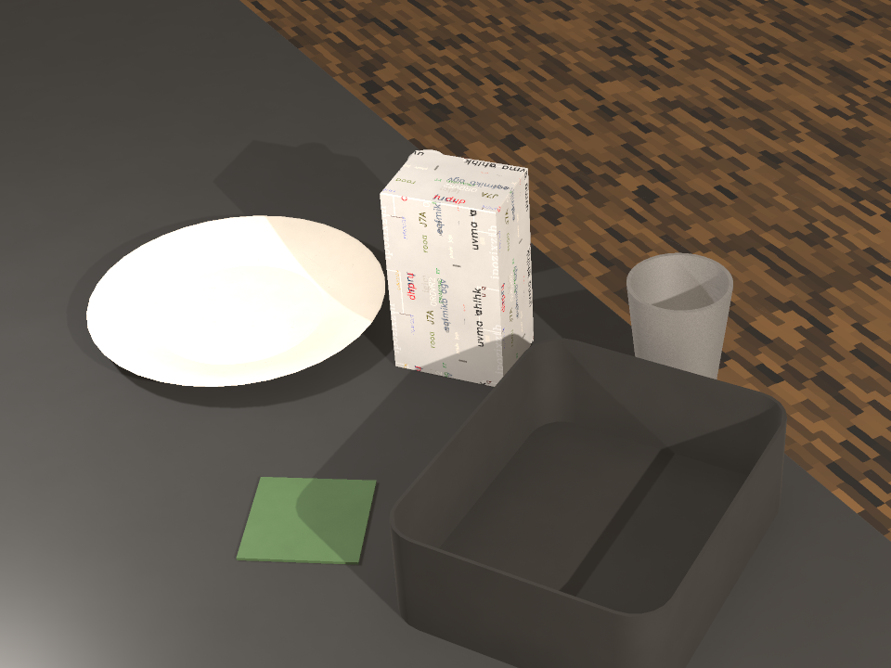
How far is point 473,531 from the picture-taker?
1204 mm

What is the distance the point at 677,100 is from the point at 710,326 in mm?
1953

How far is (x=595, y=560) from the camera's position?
117.3cm

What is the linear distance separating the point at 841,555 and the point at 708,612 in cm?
11.9

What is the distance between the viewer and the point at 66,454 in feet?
4.276

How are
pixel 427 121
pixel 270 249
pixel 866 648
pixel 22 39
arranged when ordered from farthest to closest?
pixel 427 121 → pixel 22 39 → pixel 270 249 → pixel 866 648

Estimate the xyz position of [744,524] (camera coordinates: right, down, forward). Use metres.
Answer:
(0.197, 0.126, 1.133)

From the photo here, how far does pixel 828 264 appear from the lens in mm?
2670

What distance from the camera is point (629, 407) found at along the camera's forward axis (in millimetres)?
1257

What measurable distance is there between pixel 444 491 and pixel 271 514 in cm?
13.8

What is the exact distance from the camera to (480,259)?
1272 mm

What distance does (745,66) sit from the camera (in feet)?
10.551

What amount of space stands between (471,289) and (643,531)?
0.230 meters

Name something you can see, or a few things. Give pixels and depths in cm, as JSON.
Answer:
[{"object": "plate", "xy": [236, 301], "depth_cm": 145.0}, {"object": "box", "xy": [458, 266], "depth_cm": 128.4}]

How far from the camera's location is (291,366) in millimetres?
1349

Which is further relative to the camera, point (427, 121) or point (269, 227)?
point (427, 121)

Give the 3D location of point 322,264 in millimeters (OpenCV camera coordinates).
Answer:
(-106, -59, 1477)

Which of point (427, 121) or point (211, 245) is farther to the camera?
point (427, 121)
